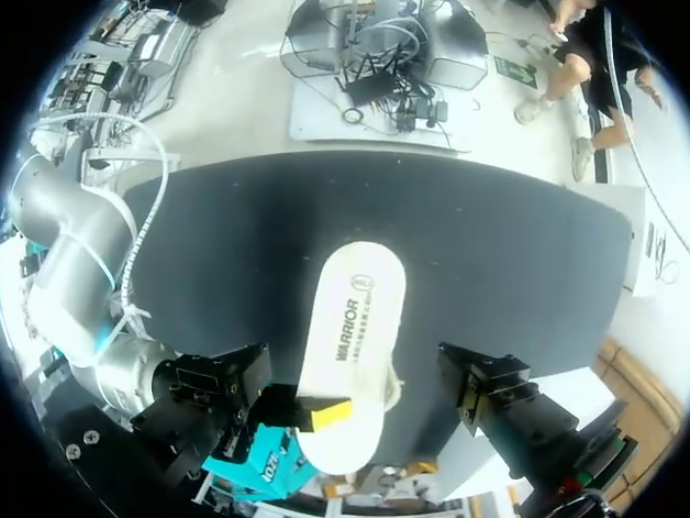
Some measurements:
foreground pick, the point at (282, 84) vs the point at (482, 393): the point at (482, 393)
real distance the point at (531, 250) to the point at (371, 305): 0.28 m
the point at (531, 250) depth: 0.26 m
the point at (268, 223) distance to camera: 0.31 m
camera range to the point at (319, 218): 0.30 m
